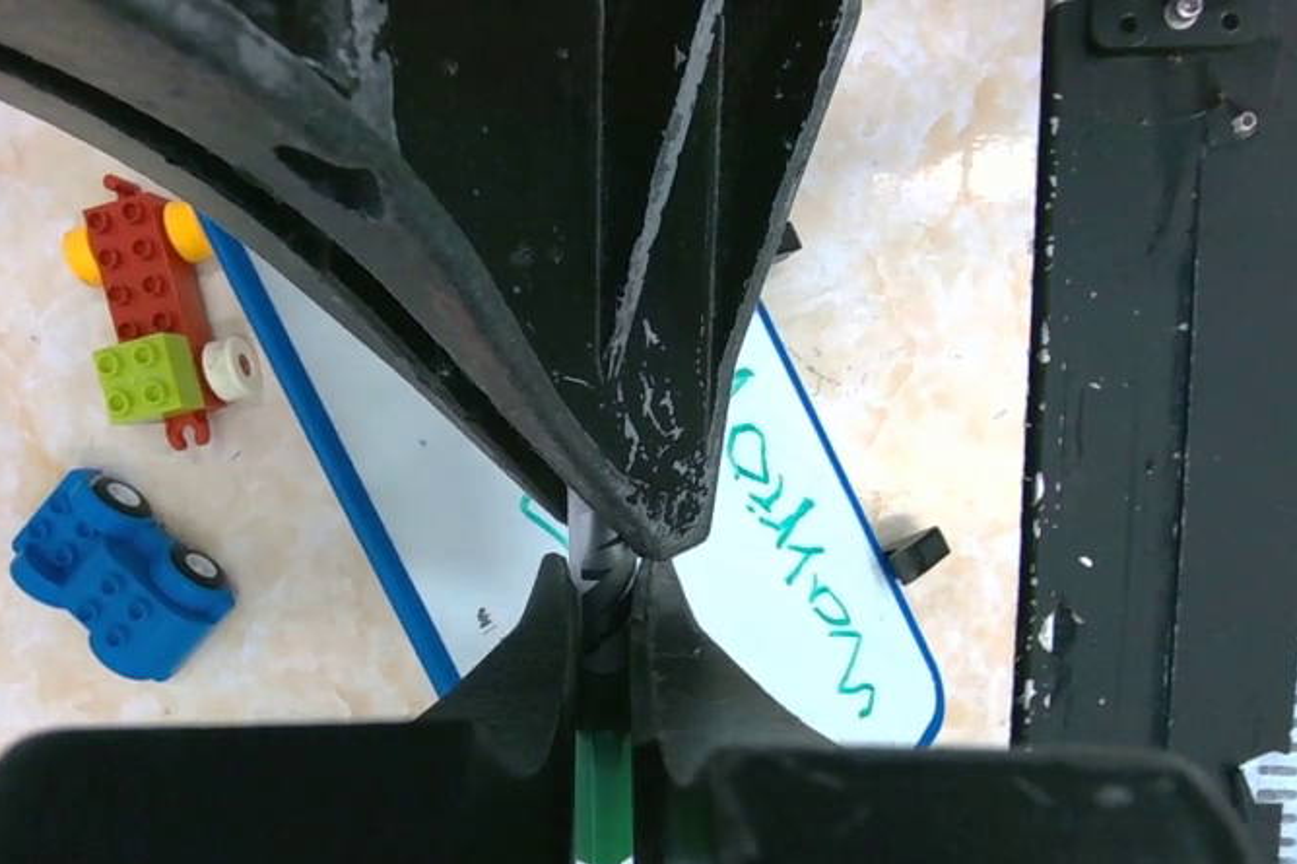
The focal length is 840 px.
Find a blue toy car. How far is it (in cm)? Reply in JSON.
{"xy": [123, 573], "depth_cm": 36.0}
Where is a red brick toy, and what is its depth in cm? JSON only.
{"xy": [148, 270], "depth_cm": 35.9}
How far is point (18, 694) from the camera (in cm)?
40.5
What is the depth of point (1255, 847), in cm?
37.2
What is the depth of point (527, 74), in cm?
8.2
